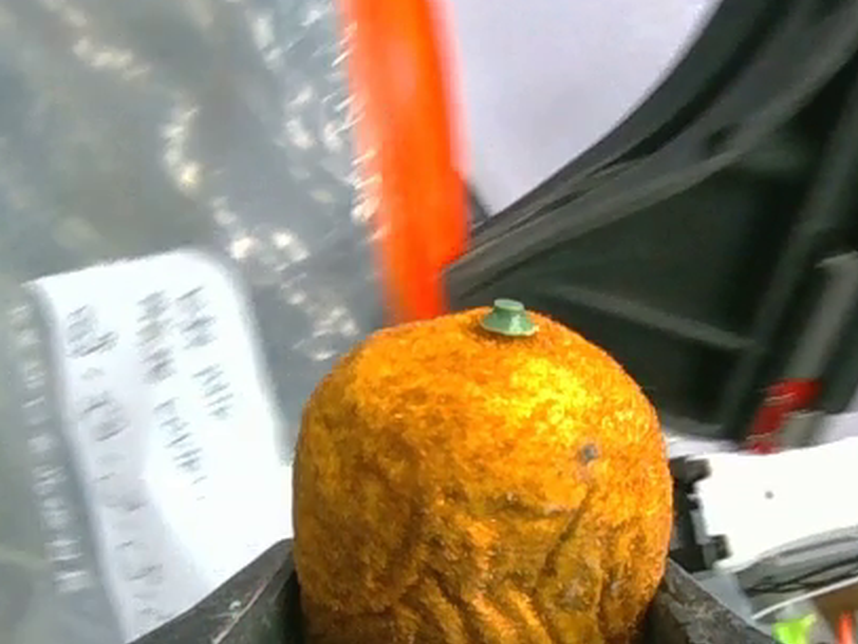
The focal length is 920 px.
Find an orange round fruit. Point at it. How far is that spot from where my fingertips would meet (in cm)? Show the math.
Where the fingertips would meet: pixel (472, 565), depth: about 14.9 cm
Orange round fruit: pixel (485, 495), depth: about 10.5 cm
Forward = object depth - fingertip depth = 10.5 - 14.9 = -4.4 cm
Right of the fingertips: about 0.2 cm
Down from the fingertips: about -1.4 cm
Distance = sqrt(forward^2 + right^2 + down^2) = sqrt((-4.4)^2 + 0.2^2 + (-1.4)^2) = 4.6 cm
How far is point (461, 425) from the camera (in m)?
0.105
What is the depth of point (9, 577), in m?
0.368
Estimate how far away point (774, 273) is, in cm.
19.1
